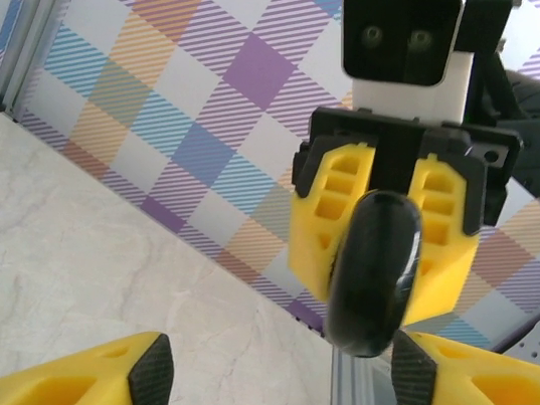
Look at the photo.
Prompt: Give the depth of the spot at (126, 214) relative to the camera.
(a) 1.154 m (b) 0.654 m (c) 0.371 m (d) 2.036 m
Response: b

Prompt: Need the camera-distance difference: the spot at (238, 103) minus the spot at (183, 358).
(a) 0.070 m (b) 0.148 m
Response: b

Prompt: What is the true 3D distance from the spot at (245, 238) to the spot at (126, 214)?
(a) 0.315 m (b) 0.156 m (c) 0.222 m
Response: c

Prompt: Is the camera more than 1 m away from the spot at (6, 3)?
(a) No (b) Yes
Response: a

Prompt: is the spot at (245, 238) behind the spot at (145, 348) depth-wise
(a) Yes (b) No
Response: a

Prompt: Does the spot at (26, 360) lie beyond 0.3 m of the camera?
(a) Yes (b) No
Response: a

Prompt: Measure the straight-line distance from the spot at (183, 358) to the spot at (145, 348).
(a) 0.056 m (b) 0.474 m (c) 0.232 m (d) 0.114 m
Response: b

